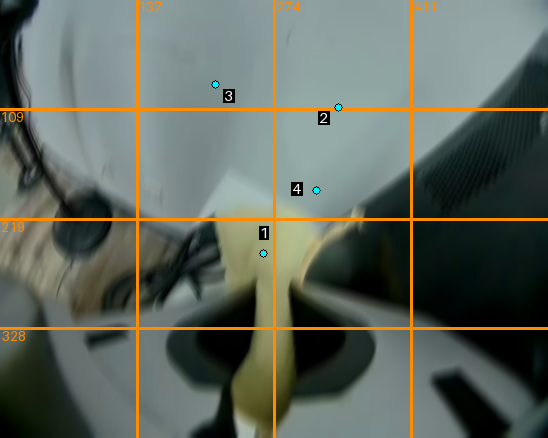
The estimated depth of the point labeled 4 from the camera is 418 mm.
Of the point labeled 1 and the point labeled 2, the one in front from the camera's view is the point labeled 1.
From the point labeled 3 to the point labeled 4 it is 362 mm.
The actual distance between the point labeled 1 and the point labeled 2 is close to 322 mm.
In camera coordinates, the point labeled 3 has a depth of 254 mm.
